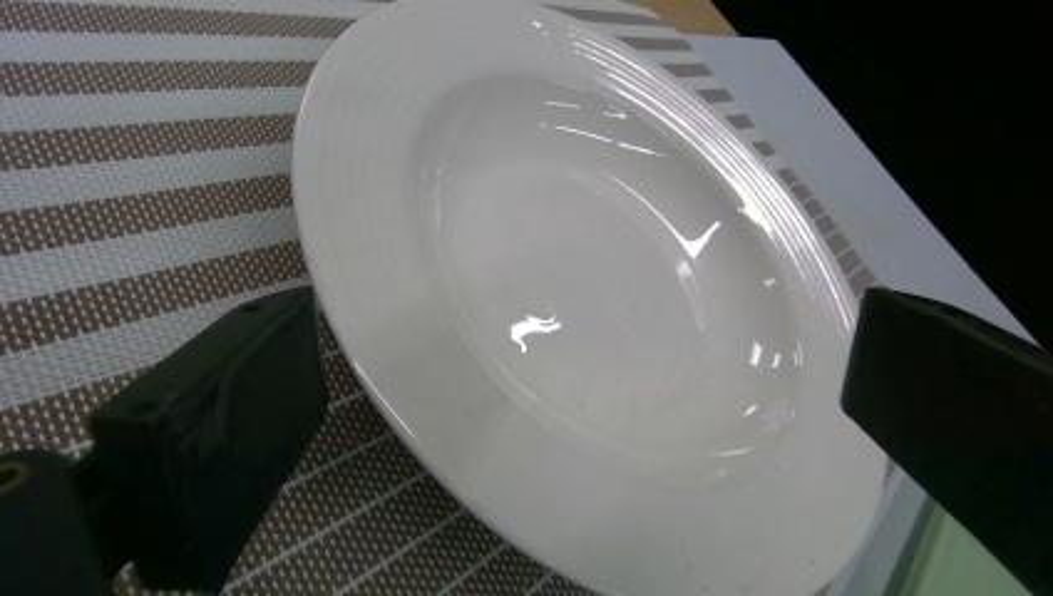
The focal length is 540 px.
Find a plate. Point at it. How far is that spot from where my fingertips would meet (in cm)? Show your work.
Where the fingertips would meet: pixel (574, 307), depth ≈ 11.2 cm
Plate: pixel (589, 304), depth ≈ 18.8 cm
Forward = object depth − fingertip depth = 18.8 − 11.2 = 7.6 cm
Right of the fingertips ≈ 1.2 cm
Down from the fingertips ≈ 0.0 cm
Distance = √(forward² + right² + down²) = √(7.6² + 1.2² + 0.0²) = 7.7 cm
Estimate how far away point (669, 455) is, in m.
0.159
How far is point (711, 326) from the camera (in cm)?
21.0
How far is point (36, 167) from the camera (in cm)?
12.8
